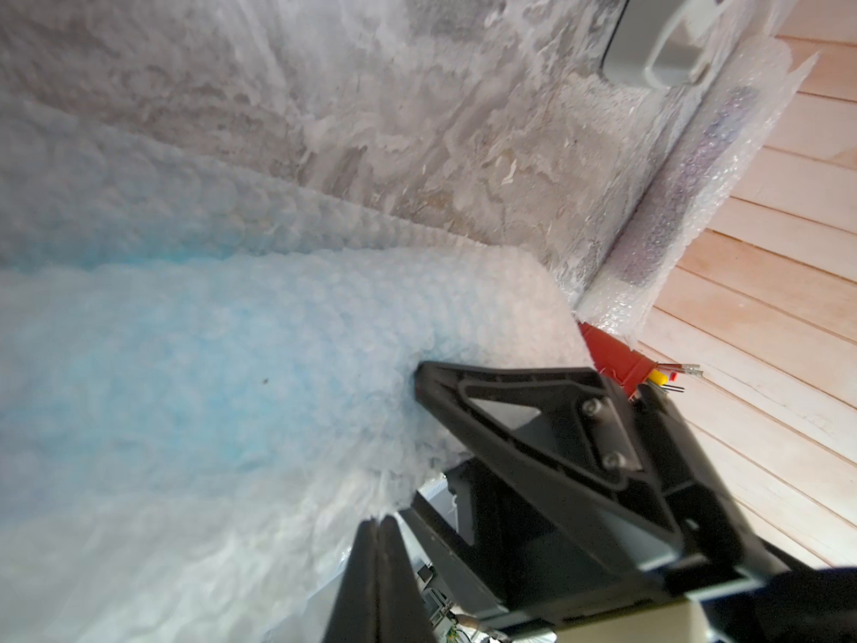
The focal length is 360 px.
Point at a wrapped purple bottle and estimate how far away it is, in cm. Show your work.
Location: (681, 182)
Endpoints: (663, 166), (721, 203)
Apparent size = √((721 − 663)² + (203 − 166)²) = 69 px
Physical size ≈ 7.1 cm
Distance from the camera = focal length × physical size ÷ apparent size = 360 × 7.1 ÷ 69 = 37.0 cm
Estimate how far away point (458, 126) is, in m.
0.156
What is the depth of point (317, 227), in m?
0.129
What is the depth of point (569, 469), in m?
0.115
